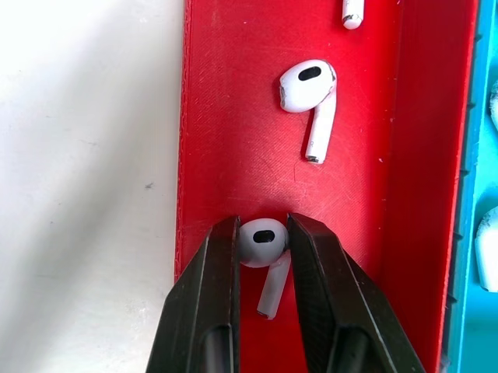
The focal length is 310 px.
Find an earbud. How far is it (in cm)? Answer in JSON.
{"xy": [263, 237], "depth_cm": 9.2}
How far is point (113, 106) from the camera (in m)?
0.103
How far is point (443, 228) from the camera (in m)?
0.079
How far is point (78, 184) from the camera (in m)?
0.105
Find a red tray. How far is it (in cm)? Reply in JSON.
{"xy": [383, 190], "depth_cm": 10.7}
